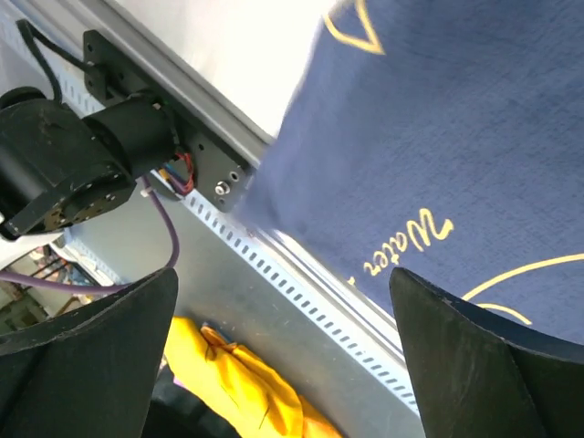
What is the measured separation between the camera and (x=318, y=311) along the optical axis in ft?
1.239

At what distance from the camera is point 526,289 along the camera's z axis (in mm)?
231

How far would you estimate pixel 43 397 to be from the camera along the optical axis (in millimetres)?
68

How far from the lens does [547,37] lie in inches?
6.17

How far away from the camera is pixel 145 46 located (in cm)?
29.6

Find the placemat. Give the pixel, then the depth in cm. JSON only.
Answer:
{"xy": [457, 119], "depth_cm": 19.6}

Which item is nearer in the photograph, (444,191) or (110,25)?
(444,191)

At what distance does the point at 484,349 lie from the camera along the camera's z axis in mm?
77

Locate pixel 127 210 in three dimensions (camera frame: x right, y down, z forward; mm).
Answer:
(-228, -16, 494)

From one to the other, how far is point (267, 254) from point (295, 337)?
0.130m

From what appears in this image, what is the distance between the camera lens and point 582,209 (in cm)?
18.7

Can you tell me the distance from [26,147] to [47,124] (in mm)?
20

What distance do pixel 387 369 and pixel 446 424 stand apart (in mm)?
293

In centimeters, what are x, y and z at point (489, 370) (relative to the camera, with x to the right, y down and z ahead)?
(4.2, 3.2, 7.6)

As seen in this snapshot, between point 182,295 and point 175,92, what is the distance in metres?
0.347

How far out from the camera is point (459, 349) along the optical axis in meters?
0.089

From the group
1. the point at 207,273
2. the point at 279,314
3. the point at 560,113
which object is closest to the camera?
the point at 560,113

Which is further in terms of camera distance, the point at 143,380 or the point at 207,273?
the point at 207,273
